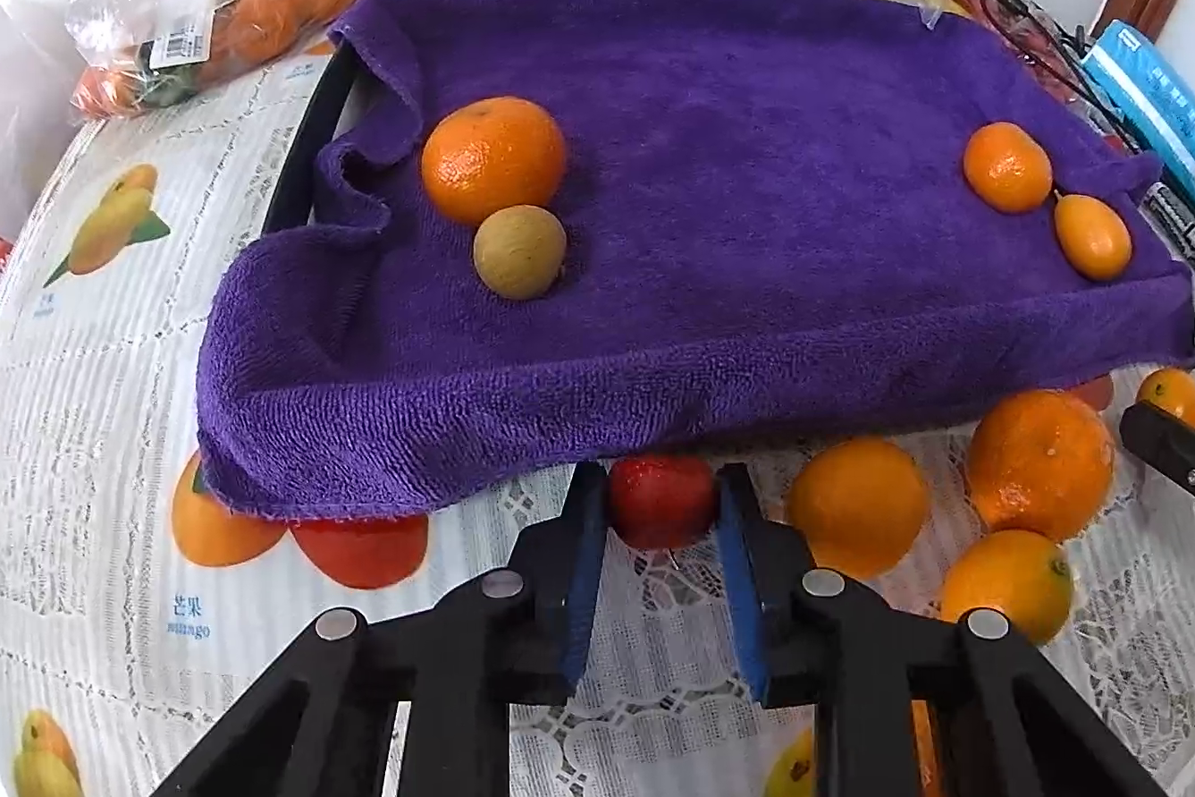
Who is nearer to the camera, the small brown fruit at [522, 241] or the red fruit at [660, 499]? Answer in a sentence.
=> Comparing the small brown fruit at [522, 241] and the red fruit at [660, 499], the smaller distance from the camera belongs to the red fruit.
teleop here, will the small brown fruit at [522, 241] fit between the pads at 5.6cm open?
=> yes
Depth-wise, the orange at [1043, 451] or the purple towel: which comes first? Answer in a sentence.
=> Of the two, the orange at [1043, 451] and the purple towel, the one nearest the camera is the orange.
